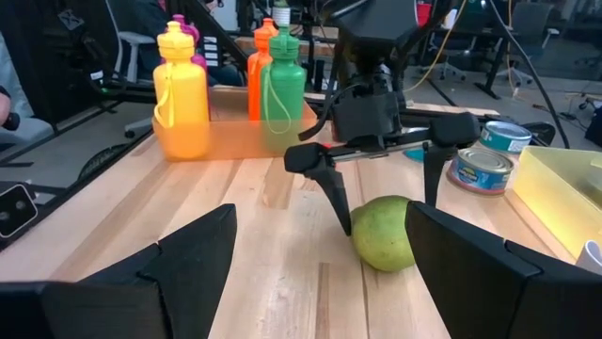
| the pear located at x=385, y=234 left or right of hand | right |
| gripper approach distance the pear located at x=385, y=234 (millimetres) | 149 |
